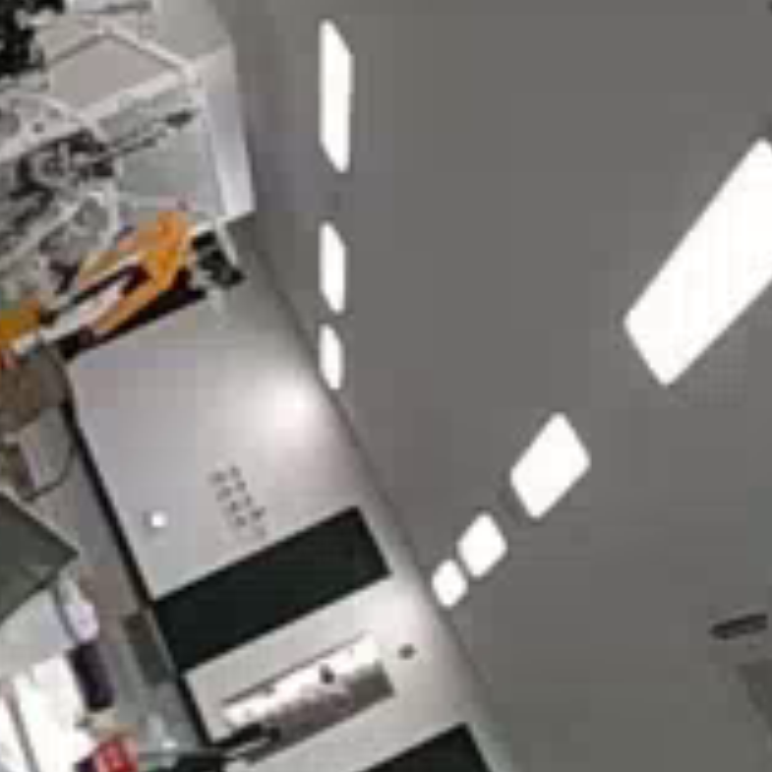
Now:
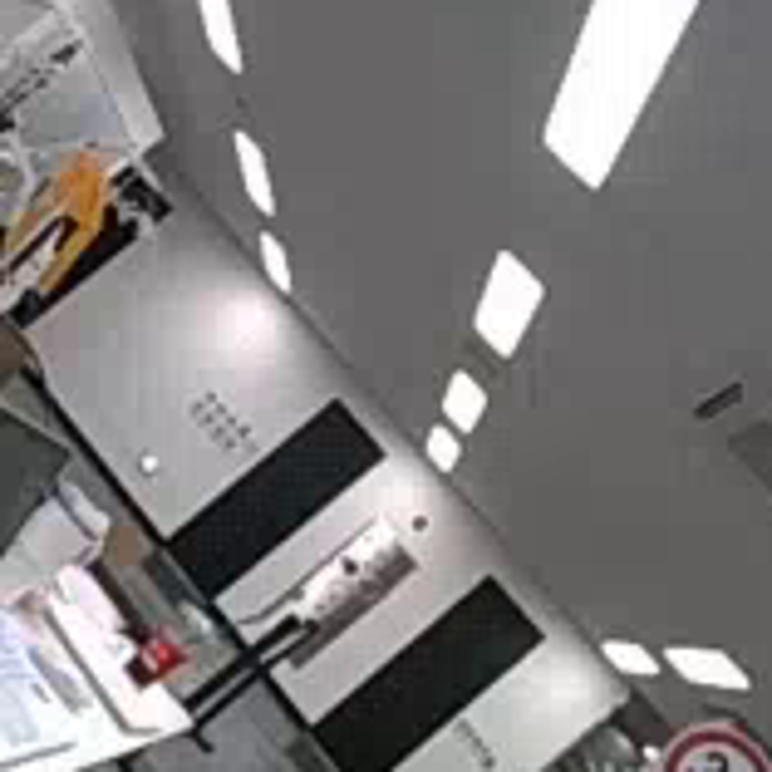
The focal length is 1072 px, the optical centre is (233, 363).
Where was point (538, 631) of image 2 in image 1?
out of view
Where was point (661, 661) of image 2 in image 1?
out of view
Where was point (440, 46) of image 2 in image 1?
[545, 204]
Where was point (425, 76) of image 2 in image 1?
[523, 227]
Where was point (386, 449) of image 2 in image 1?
[392, 569]
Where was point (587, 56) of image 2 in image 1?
[689, 256]
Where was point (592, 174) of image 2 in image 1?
[665, 371]
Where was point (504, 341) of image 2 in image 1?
[535, 500]
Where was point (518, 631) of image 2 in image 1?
out of view
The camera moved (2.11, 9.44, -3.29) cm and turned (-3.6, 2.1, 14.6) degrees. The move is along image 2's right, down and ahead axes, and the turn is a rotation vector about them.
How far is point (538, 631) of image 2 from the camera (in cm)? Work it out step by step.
Match in image 1: out of view, so can't triangulate
Depth ≈ 907.9 cm
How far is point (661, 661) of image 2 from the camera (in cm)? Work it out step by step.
Match in image 1: out of view, so can't triangulate
Depth ≈ 753.0 cm
